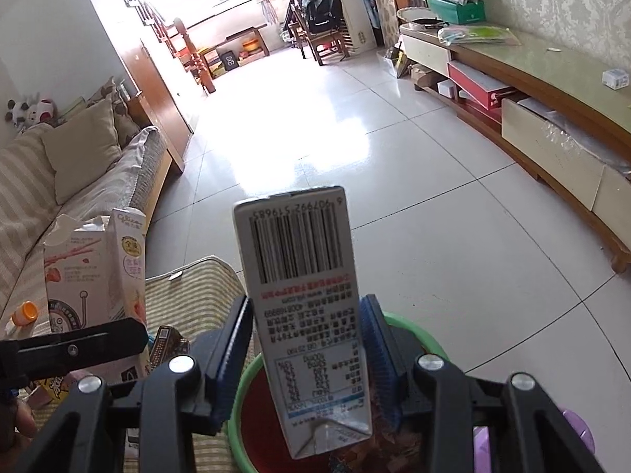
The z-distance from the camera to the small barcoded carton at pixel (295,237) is 10.6 cm.
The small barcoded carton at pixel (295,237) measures 3.6 cm across.
